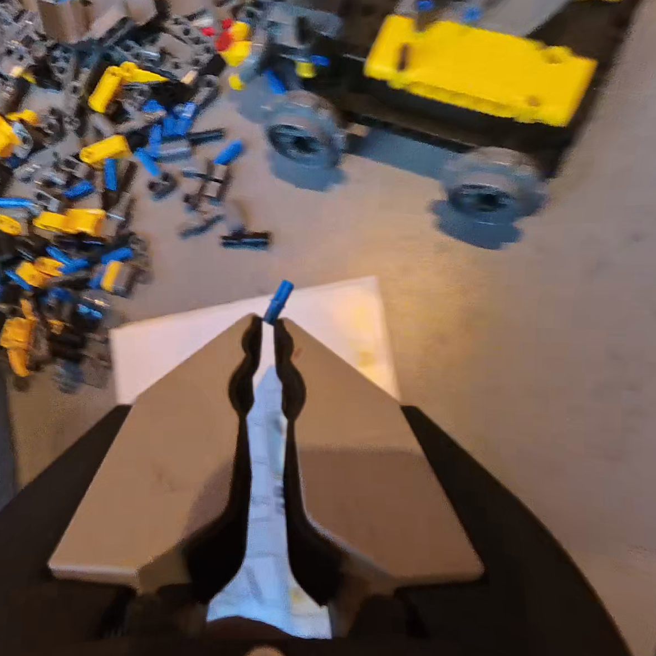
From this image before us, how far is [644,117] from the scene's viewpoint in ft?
0.692

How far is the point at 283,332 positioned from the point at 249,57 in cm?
13.7

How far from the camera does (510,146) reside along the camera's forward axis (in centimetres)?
18.9

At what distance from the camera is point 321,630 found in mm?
171

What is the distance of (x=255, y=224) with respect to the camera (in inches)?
8.51

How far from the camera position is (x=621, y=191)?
0.678ft

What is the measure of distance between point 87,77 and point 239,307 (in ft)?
0.460

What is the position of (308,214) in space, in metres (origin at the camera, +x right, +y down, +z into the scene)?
(-0.012, -0.052, 0.215)

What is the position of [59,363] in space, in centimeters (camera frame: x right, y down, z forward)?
(-13.6, 1.8, 20.8)

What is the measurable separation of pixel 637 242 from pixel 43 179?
0.274m

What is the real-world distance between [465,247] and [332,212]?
6.1 cm

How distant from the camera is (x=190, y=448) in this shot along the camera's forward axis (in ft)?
0.263

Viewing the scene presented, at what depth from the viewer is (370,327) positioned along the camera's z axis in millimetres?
204

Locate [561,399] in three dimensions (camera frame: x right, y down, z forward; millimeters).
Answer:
(92, 30, 194)

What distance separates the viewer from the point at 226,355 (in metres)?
0.109

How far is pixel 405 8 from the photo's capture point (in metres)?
0.184
